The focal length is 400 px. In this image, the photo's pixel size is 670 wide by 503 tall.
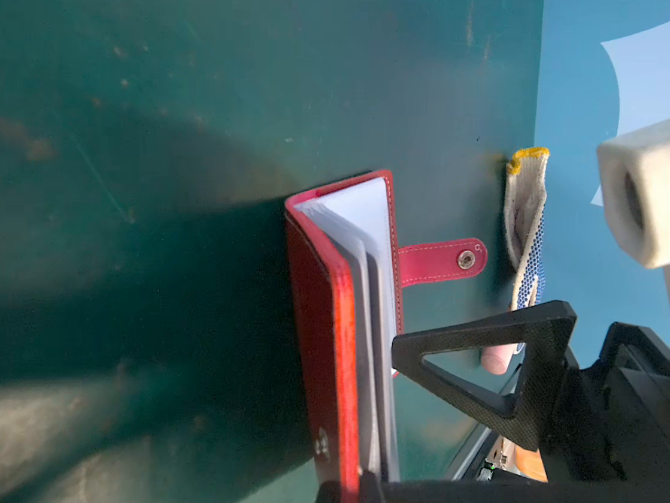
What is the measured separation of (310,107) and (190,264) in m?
0.072

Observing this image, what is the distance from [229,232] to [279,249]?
0.023 metres

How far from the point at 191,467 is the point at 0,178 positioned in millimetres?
86

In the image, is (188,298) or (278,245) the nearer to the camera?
(188,298)

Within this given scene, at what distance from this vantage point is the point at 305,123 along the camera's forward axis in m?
0.148

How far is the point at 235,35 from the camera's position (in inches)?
4.68

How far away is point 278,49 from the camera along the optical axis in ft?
0.438

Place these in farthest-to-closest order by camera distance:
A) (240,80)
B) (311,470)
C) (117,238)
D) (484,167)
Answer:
(484,167)
(311,470)
(240,80)
(117,238)

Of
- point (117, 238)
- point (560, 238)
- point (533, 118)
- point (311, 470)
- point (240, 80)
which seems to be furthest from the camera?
point (560, 238)

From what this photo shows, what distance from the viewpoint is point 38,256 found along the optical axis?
8.4 centimetres

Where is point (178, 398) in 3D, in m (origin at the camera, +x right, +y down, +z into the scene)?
(-0.044, 0.039, 0.114)

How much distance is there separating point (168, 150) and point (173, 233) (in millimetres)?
20

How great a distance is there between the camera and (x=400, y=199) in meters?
0.218

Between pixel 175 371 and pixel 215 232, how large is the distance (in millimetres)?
38

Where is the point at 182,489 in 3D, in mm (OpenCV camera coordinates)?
(-44, 64, 117)

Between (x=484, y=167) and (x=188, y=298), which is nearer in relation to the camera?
(x=188, y=298)

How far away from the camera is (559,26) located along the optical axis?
54.6 cm

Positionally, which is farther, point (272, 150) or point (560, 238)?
point (560, 238)

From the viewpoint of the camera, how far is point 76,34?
0.086 m

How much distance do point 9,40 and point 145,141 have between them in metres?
0.030

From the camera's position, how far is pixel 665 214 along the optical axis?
94 millimetres

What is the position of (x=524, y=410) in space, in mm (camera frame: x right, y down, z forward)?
(89, 70, 187)

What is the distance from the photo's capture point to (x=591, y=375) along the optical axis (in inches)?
6.76
